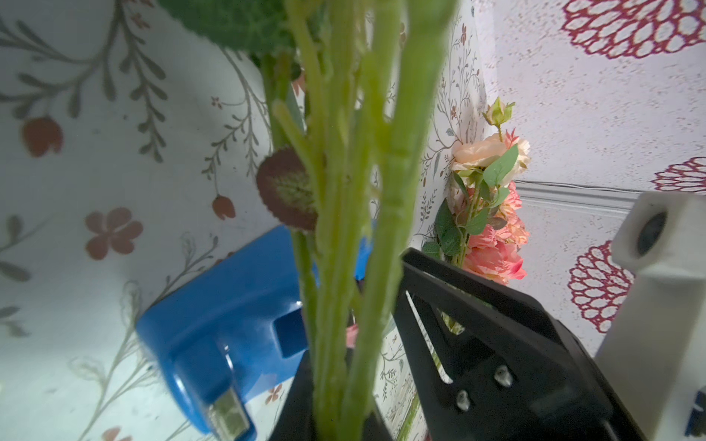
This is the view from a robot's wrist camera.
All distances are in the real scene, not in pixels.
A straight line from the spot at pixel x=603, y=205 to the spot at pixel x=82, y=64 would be 32.3 in long.
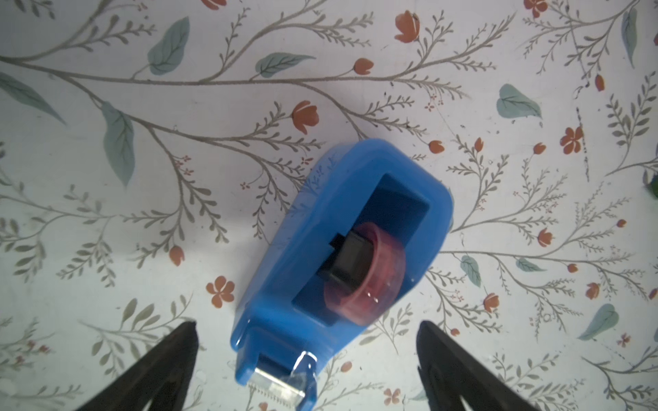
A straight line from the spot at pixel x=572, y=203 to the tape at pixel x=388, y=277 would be 5.7 in long.
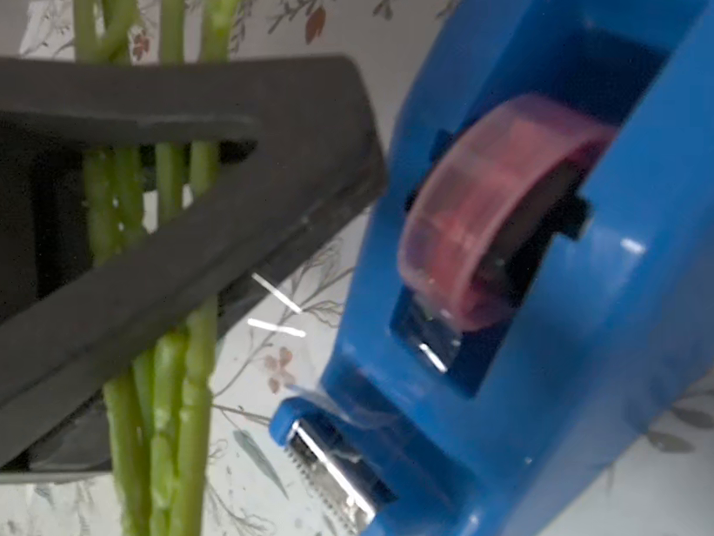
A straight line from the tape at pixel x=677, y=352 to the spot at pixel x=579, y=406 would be 0.8 in long.
